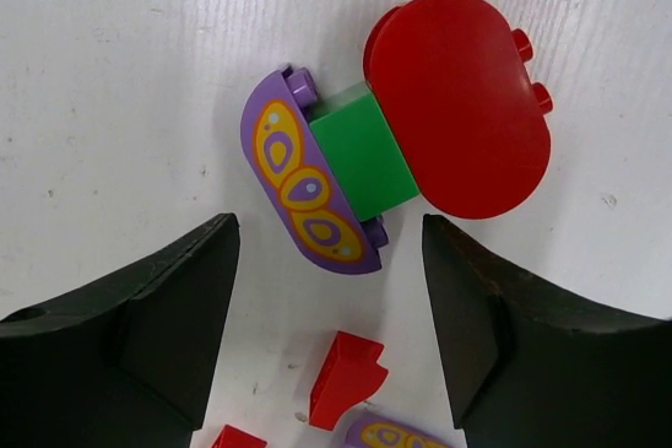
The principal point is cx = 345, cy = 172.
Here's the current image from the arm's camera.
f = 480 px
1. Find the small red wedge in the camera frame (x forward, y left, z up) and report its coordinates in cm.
(16.8, 0.0, -7.2)
